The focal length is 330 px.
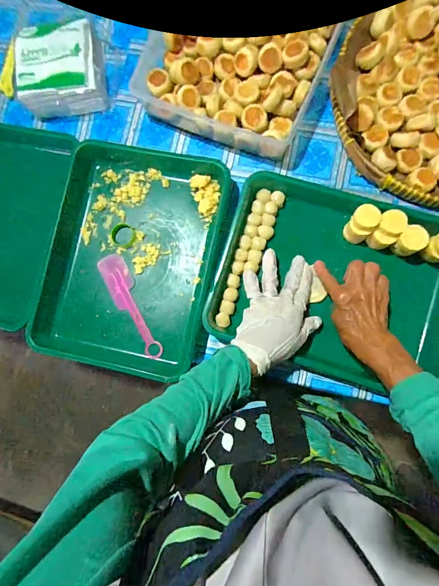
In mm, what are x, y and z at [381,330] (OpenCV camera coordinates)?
(219, 51, 441)

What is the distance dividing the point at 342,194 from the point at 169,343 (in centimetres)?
37.8

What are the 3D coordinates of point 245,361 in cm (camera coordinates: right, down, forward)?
(3.2, 8.6, 40.5)

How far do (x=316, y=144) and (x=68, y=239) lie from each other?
45.1cm

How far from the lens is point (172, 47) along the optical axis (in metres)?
0.561

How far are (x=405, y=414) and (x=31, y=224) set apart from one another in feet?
2.726

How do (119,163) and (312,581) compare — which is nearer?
(312,581)

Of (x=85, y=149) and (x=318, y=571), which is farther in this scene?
(x=85, y=149)

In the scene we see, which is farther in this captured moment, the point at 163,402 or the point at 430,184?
the point at 430,184

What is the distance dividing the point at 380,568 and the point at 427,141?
57.3cm

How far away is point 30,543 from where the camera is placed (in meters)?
0.200

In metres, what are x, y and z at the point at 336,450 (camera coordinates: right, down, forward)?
(0.120, 0.159, 0.331)

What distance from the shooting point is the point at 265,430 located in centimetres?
34.3

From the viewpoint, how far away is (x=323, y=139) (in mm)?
550

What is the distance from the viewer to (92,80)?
57.6cm

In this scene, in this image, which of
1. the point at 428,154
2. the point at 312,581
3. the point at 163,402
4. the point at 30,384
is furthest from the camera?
the point at 30,384

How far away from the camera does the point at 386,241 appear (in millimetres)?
487

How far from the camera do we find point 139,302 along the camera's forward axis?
54.7 cm

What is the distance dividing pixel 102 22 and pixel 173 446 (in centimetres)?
72.4

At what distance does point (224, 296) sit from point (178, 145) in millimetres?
284

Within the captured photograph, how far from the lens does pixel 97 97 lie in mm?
579

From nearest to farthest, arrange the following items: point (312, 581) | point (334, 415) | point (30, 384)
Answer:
point (312, 581) → point (334, 415) → point (30, 384)

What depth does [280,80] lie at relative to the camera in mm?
523
